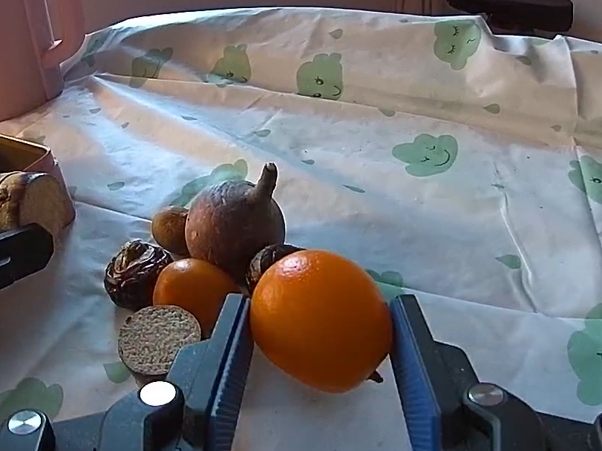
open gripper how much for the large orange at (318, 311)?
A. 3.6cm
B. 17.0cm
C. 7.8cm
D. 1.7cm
A. 3.6cm

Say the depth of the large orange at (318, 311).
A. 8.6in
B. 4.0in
B. 4.0in

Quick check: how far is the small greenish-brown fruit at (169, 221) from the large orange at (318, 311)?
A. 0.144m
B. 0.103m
A. 0.144m

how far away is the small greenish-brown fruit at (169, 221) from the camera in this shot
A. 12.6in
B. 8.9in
B. 8.9in

